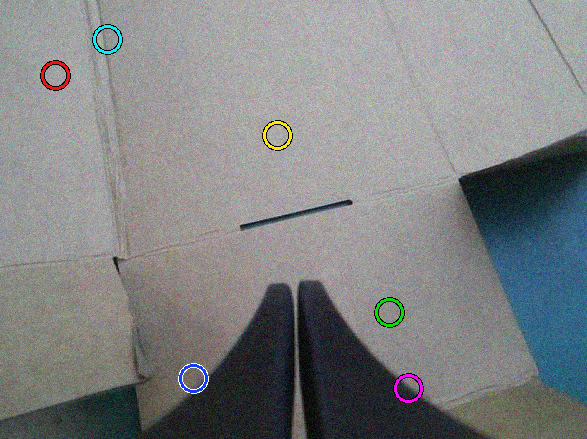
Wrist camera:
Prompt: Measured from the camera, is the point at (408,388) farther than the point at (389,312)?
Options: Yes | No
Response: No

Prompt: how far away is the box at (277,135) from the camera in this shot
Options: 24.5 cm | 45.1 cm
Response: 24.5 cm

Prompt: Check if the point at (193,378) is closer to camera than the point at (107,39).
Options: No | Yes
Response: Yes

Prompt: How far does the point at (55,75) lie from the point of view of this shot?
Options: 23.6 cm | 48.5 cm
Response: 23.6 cm

